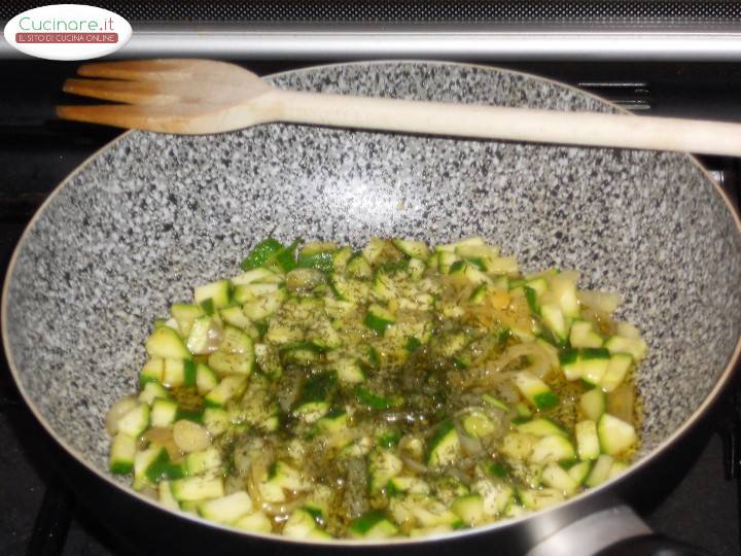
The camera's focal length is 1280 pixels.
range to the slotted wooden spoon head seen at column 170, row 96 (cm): 53.8
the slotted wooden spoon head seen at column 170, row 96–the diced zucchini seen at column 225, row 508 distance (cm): 17.4
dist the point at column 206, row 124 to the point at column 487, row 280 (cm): 13.9
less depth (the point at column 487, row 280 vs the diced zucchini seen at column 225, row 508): diced zucchini seen at column 225, row 508
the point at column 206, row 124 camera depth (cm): 53.7
